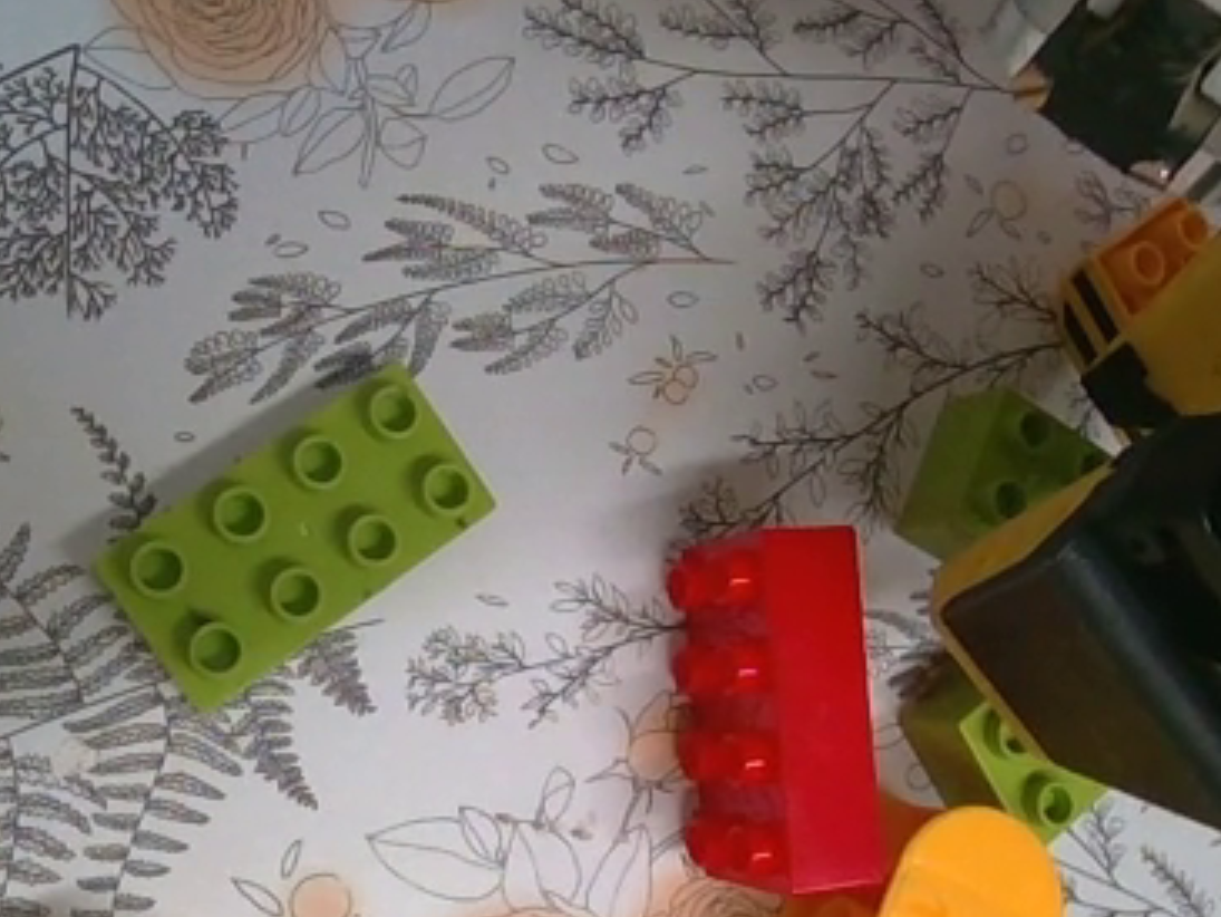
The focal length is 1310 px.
Let me know the length of the red two-stud lego. Tell me briefly.
Around 6.2 centimetres long.
What distance is the small green brick at pixel 1001,450 from the camera at? Answer in a sentence.
It's 25.8 centimetres away.
